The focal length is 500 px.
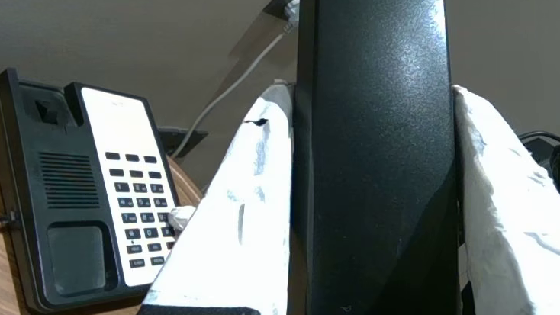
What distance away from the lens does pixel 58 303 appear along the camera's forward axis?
39.7 cm

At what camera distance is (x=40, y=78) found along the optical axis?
2.062ft

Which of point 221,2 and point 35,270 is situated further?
point 221,2

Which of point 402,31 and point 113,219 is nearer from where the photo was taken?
point 402,31

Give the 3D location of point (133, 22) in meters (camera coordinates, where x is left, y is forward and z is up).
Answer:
(0.183, 0.629, 0.170)

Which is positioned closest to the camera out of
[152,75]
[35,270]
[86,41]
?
[35,270]

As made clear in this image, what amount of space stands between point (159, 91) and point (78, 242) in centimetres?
40.0

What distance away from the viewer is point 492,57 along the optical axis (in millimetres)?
864

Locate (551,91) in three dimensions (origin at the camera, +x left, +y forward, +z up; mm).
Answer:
(-462, 793, 112)

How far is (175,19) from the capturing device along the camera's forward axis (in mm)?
666

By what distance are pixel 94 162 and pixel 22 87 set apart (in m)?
0.089

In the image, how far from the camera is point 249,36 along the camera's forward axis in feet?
2.605

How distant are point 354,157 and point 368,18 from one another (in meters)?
0.032

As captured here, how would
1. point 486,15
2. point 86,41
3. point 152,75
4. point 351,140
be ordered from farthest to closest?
point 486,15 > point 152,75 > point 86,41 > point 351,140

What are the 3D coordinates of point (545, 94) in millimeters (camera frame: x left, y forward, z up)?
(-453, 798, 107)

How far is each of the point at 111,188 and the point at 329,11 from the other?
400 mm

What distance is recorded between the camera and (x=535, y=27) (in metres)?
0.820

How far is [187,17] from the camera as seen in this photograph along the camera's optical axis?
26.50 inches

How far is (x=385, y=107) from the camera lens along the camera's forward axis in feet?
0.335

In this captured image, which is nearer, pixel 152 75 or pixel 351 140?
pixel 351 140

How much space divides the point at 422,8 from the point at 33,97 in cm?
42.9

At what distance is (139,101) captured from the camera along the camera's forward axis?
1.778ft

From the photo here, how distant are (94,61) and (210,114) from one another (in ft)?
1.020
